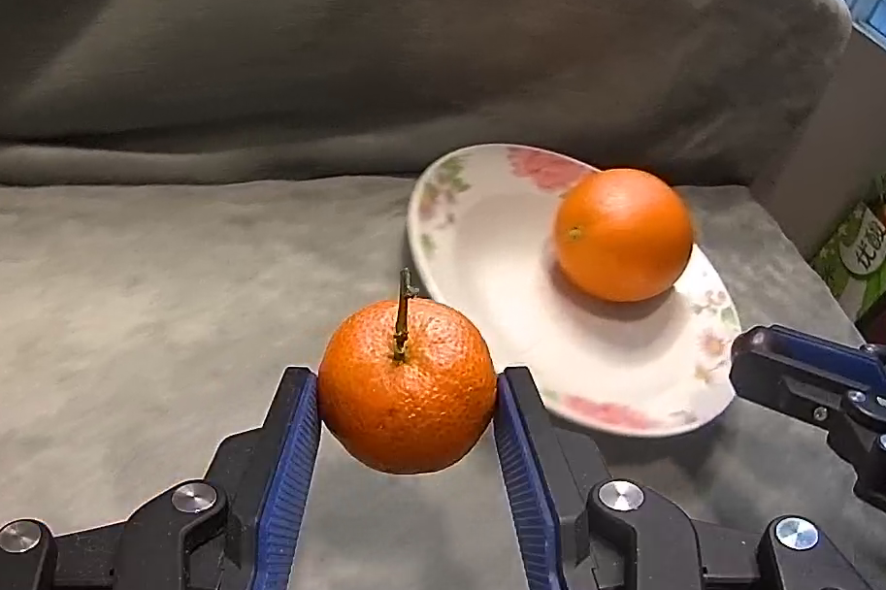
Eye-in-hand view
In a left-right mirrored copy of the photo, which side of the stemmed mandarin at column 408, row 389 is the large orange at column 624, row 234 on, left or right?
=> Left.
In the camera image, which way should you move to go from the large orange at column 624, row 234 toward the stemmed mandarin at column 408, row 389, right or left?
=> Left.
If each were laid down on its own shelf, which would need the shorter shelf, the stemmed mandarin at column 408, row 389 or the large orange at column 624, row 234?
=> The stemmed mandarin.
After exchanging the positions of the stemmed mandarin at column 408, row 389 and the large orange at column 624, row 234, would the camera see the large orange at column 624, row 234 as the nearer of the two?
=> Yes.
